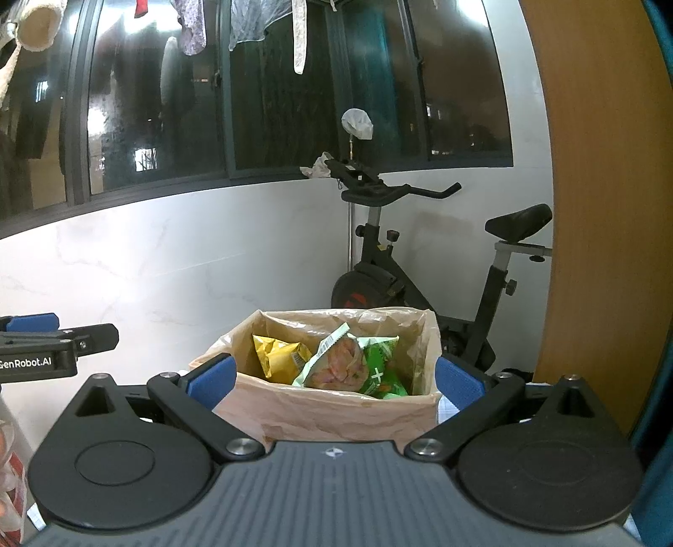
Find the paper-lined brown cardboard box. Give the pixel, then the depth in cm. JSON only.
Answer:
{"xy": [337, 404], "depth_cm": 28.1}

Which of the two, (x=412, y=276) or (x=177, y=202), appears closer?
(x=177, y=202)

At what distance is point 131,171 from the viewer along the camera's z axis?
1041 mm

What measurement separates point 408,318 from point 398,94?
148.8 cm

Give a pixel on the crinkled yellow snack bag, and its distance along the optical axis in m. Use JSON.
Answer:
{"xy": [279, 358], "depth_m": 0.440}

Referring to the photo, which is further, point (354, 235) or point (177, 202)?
point (354, 235)

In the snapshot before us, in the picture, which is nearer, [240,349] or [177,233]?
[240,349]

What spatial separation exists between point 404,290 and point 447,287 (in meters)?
0.259

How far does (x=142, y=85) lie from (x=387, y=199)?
3.900 ft

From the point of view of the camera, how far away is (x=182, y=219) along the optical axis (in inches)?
43.73

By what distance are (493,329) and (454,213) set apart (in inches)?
20.69

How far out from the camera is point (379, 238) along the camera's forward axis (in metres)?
1.395

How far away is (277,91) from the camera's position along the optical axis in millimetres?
1414

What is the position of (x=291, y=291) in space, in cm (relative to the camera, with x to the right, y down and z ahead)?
(-21.6, 5.6, 149.0)

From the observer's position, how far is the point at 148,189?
107.5 cm

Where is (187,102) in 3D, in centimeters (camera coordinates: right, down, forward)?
(-68.1, -81.5, 113.9)

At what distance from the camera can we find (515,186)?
3.327 feet

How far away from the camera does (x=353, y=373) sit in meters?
0.356

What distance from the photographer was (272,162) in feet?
4.793
